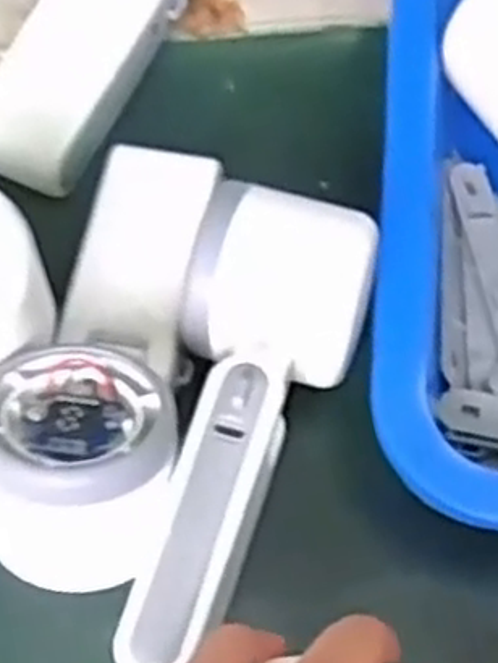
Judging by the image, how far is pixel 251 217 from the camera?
1.126 ft

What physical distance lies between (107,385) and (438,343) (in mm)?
116

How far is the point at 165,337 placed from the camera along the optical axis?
358 mm

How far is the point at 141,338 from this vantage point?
0.362 m

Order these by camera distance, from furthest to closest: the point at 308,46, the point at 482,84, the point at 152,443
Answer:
1. the point at 308,46
2. the point at 482,84
3. the point at 152,443

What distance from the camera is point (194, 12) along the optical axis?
468 millimetres

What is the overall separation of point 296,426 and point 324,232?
0.207 feet

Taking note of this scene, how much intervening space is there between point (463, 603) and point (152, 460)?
4.56 inches

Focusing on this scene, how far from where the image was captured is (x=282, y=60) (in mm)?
454

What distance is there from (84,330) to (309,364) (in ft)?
0.241

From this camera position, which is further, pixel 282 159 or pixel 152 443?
pixel 282 159

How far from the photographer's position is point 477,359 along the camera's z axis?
1.215ft

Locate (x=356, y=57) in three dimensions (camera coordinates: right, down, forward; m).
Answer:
(0.044, -0.108, 0.451)

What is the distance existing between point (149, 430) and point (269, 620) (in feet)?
0.251

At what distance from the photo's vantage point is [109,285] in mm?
370

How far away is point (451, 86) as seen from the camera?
16.44 inches

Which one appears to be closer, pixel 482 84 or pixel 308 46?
pixel 482 84

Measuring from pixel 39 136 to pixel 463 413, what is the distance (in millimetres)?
182

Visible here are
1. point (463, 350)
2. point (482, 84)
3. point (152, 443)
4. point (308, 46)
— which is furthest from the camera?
point (308, 46)

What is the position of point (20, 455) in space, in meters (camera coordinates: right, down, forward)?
(-0.062, 0.034, 0.298)

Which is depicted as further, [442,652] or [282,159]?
[282,159]

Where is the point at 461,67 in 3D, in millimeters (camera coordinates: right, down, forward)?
(79, -96, 413)

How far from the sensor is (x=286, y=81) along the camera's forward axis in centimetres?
44.7
